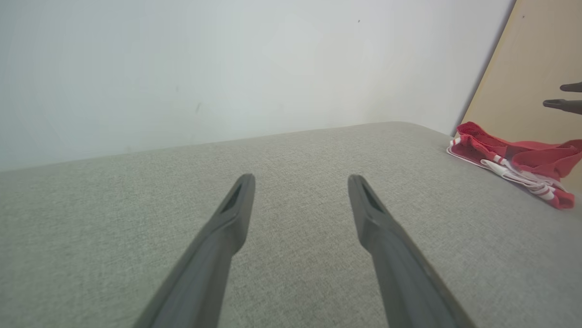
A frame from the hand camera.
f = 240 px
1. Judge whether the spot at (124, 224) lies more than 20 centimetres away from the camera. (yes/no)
No
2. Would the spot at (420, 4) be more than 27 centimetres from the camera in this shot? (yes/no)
Yes
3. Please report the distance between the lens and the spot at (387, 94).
76.1 centimetres
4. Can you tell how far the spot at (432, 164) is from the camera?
33.3 centimetres
